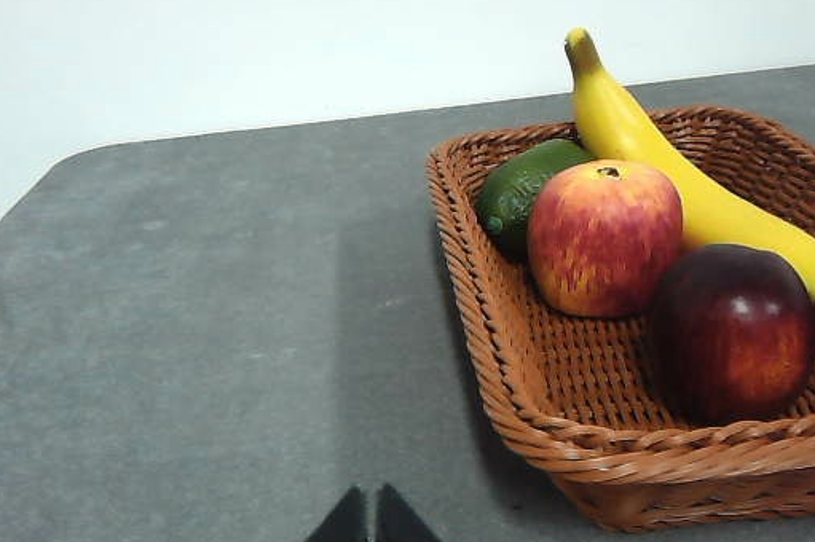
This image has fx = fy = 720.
<question>For a two-finger grasp, how wide is the red-orange apple-like fruit located at (606, 220) in inches? Just the number.</question>
<answer>2.6</answer>
<question>Which object lies further away from the lens, the woven brown wicker basket or the long yellow banana?</question>
<answer>long yellow banana</answer>
<question>Judging from the image, how far is the long yellow banana located at (618, 129) from the woven brown wicker basket located at (563, 381) in inches? Just the number.</question>
<answer>6.3</answer>
